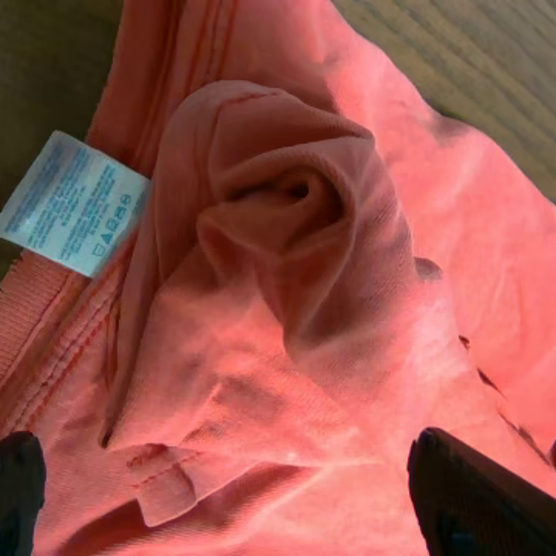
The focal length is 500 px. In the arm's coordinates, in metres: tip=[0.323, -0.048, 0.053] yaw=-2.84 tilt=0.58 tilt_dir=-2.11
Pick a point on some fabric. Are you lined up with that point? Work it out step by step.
Fabric: pixel (352, 295)
Where the gripper would land: (152, 392)
Offset right in the picture ≈ 0.046 m
Offset up in the picture ≈ 0.027 m
Picture right, in the arm's axes = (cos(yaw), sin(yaw)) = (cos(-2.84), sin(-2.84)) = (-0.955, -0.297)
Picture up, in the arm's axes = (-sin(yaw), cos(yaw)) = (0.297, -0.955)
Move = offset right × picture right + offset up × picture up = 0.046 × (-0.955, -0.297) + 0.027 × (0.297, -0.955) = (-0.036, -0.039) m
New position = tip + move = (0.323, -0.048) + (-0.036, -0.039) = (0.287, -0.087) m
Distance to move = √((-0.036)² + (-0.039)²) = 0.053 m
Lined up (within 0.02 m)? 0.053 ≥ 0.02, so no
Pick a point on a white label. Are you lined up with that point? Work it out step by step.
White label: pixel (71, 213)
Where the gripper would land: (152, 392)
Offset right in the picture ≈ -0.018 m
Offset up in the picture ≈ 0.047 m
Picture right, in the arm's axes = (cos(yaw), sin(yaw)) = (cos(-2.84), sin(-2.84)) = (-0.955, -0.297)
Picture up, in the arm's axes = (-sin(yaw), cos(yaw)) = (0.297, -0.955)
Move = offset right × picture right + offset up × picture up = -0.018 × (-0.955, -0.297) + 0.047 × (0.297, -0.955) = (0.031, -0.040) m
New position = tip + move = (0.323, -0.048) + (0.031, -0.040) = (0.354, -0.088) m
Distance to move = √(0.031² + (-0.040)²) = 0.051 m
Lined up (within 0.02 m)? 0.051 ≥ 0.02, so no
